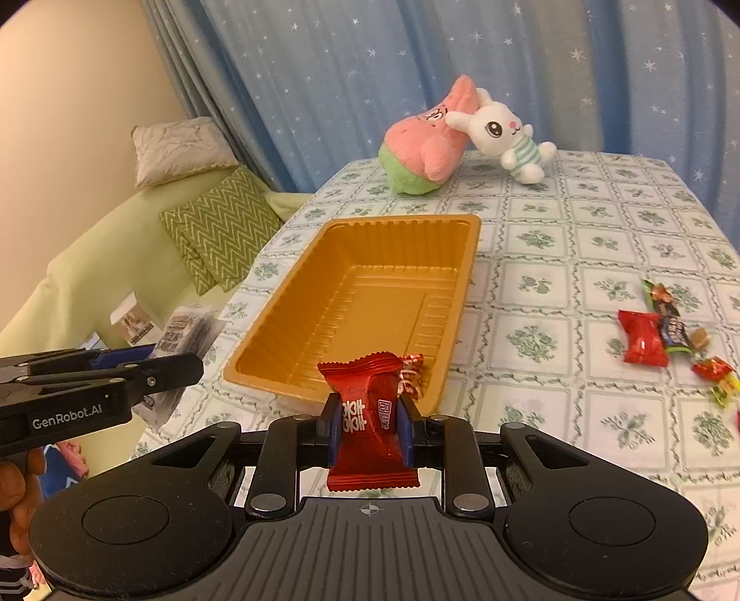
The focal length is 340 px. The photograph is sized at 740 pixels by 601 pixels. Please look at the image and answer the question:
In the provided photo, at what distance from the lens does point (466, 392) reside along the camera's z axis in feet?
1.019

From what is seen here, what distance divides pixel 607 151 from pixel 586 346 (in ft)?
2.018

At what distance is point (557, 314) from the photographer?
33.7cm

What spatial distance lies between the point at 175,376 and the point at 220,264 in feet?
3.839

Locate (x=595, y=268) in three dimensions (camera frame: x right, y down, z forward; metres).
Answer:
(0.279, -0.063, 0.359)

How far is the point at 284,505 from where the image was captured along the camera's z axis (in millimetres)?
56

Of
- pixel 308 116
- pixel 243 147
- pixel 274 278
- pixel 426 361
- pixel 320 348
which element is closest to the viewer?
pixel 426 361

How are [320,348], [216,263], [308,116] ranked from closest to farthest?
[320,348] → [308,116] → [216,263]

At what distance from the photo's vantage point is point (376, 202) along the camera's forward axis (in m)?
0.623

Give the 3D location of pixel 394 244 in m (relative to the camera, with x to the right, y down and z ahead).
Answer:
(0.034, -0.099, 0.452)

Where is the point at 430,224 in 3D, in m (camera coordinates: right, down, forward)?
(0.076, -0.119, 0.417)

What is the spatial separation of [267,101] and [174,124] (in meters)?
0.476

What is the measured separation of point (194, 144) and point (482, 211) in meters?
1.246

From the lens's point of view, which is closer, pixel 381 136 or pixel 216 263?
pixel 381 136

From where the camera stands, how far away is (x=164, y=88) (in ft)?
3.896

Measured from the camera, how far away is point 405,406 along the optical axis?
0.117m

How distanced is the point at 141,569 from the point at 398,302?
0.396 m

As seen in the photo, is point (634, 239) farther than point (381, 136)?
No

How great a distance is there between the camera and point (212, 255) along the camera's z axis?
3.901ft

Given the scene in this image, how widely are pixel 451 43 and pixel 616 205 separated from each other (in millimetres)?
564

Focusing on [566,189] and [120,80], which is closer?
[566,189]

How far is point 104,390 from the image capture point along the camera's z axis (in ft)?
0.350

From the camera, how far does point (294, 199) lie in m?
1.269
